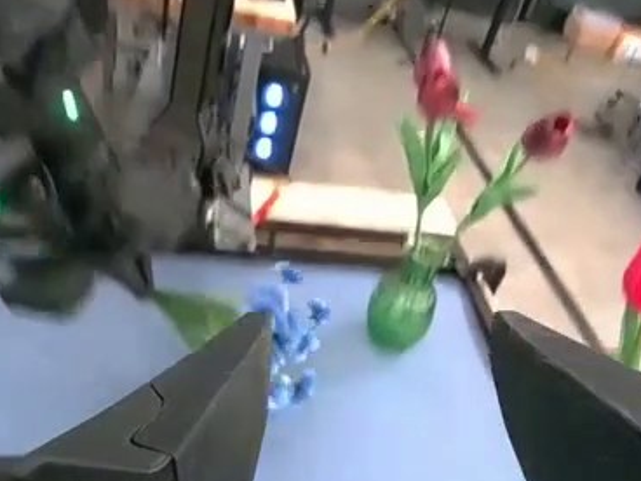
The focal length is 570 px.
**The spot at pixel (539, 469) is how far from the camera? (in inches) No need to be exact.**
It's 3 inches away.

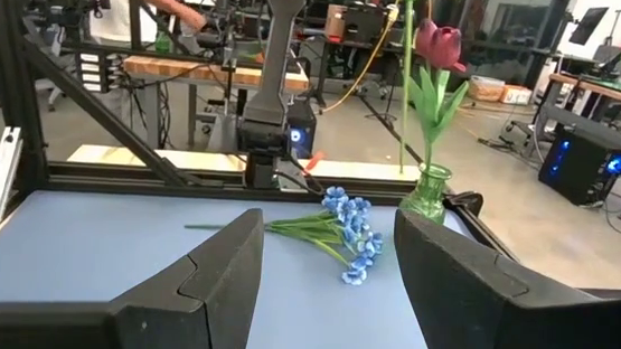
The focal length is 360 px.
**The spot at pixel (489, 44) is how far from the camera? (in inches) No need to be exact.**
It's 195 inches away.

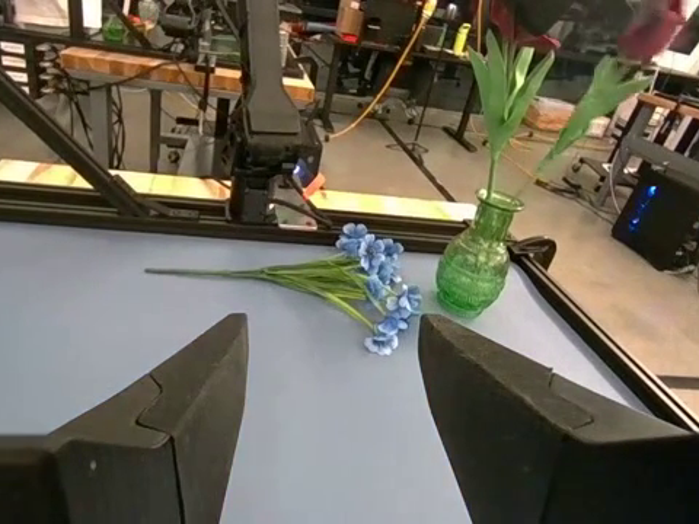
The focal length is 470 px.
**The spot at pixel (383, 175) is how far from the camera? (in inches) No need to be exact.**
It's 134 inches away.

